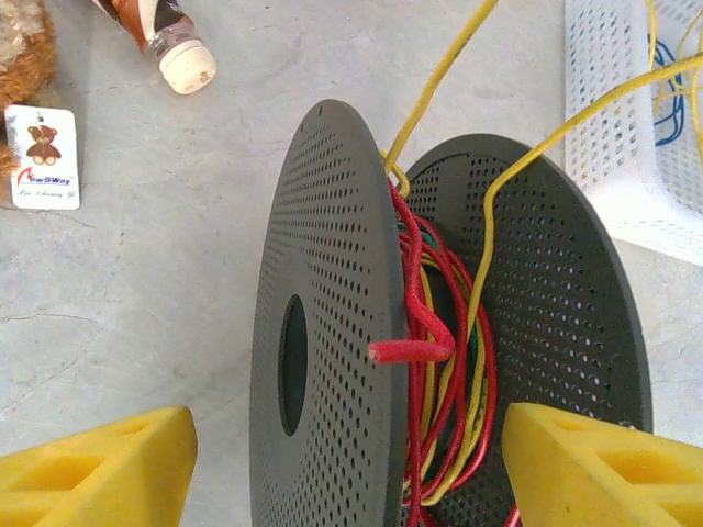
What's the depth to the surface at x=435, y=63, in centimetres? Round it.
I'd estimate 37 cm.
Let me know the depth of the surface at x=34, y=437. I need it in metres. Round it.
I'd say 0.22 m.
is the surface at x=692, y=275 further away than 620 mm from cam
No.
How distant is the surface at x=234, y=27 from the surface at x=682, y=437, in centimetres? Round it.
I get 49 cm.
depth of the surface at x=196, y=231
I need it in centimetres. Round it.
The surface at x=196, y=231 sits about 27 cm away.
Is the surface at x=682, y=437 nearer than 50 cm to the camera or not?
Yes.
